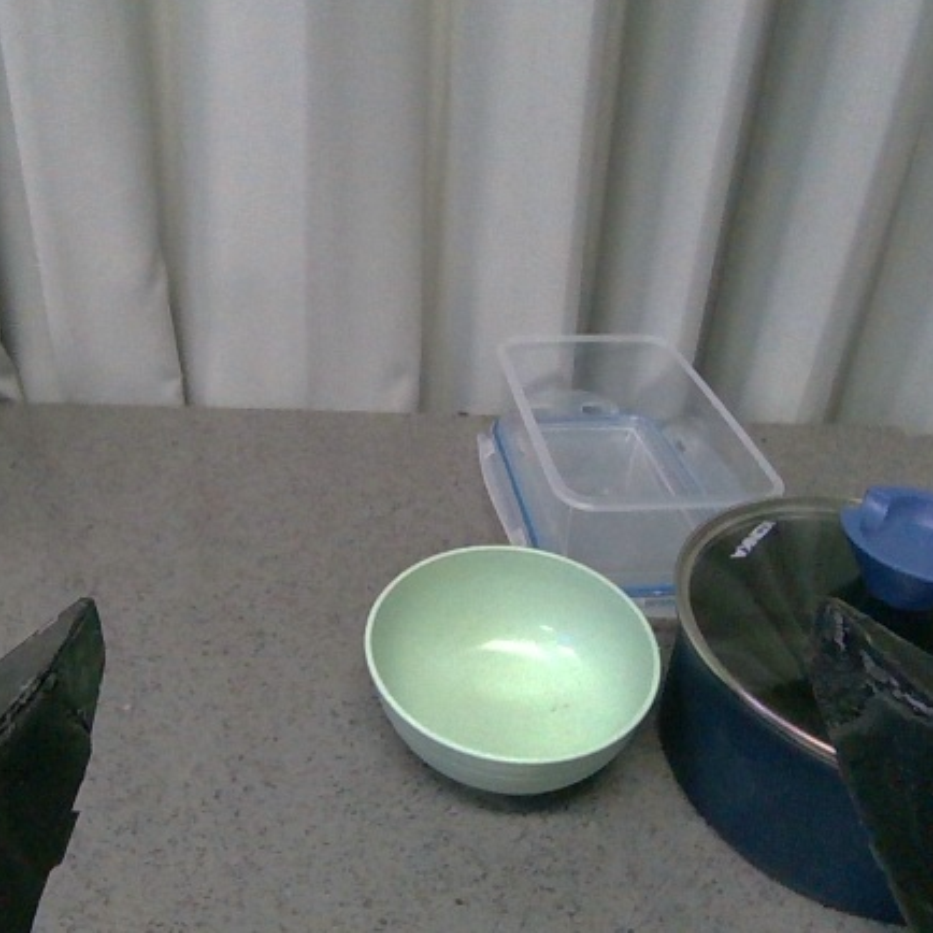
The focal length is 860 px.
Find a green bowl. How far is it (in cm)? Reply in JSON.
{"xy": [512, 663], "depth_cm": 44.0}
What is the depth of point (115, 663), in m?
0.459
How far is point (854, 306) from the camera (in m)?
0.641
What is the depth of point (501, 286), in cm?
64.2
